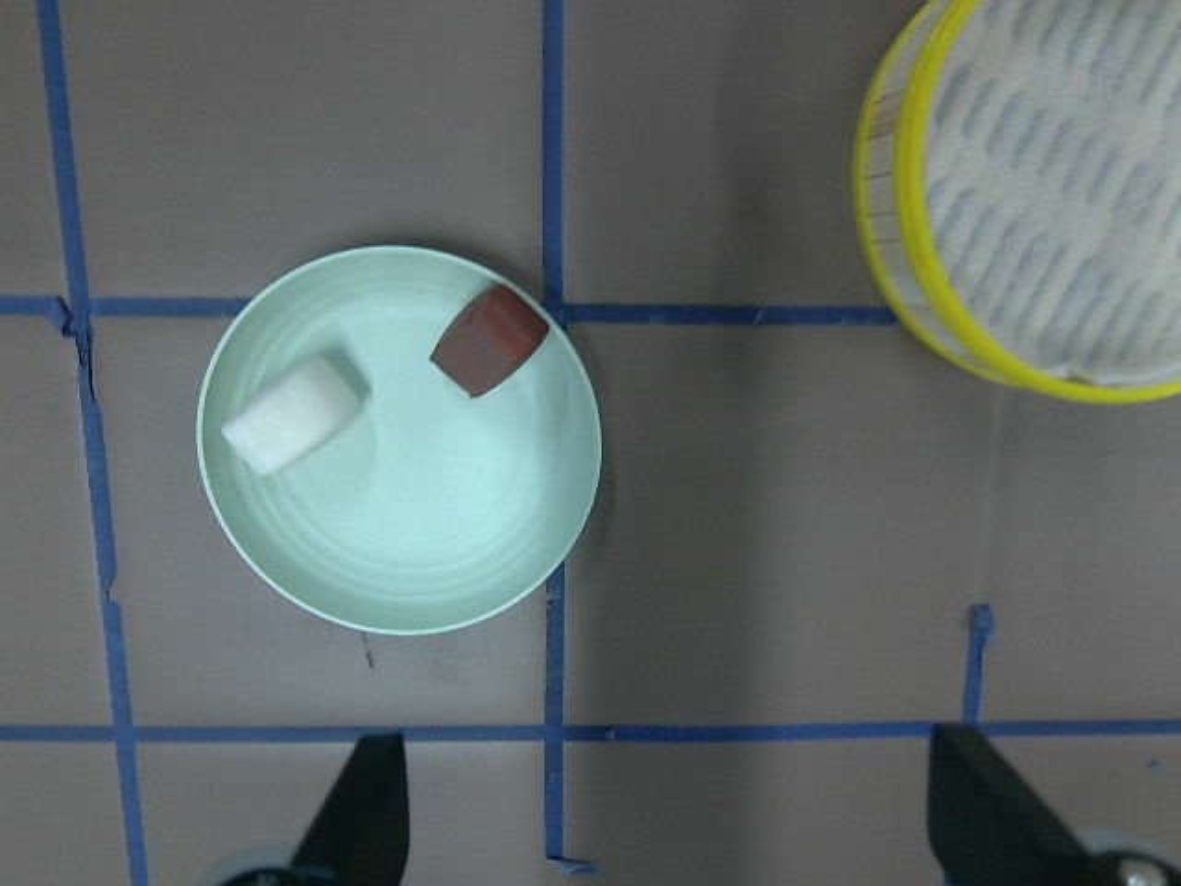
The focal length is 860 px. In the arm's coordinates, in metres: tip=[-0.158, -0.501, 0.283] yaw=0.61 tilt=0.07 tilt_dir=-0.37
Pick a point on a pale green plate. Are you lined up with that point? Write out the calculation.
Pale green plate: pixel (449, 499)
Going straight down, the gripper lands at: (601, 467)
Error right in the image ~ -0.079 m
Error up in the image ~ -0.019 m
Image right, in the arm's axes = (cos(yaw), sin(yaw)) = (cos(0.61), sin(0.61)) = (0.820, 0.573)
Image up, in the arm's axes = (-sin(yaw), cos(yaw)) = (-0.573, 0.820)
Move = error right * image right + error up * image up = -0.079 * (0.820, 0.573) + (-0.019) * (-0.573, 0.820) = (-0.054, -0.061) m
New position = tip + move = (-0.158, -0.501) + (-0.054, -0.061) = (-0.212, -0.562) m
Length of the move = sqrt((-0.054)**2 + (-0.061)**2) = 0.081 m
Lined up (within 0.02 m)? 0.081 >= 0.02, so no
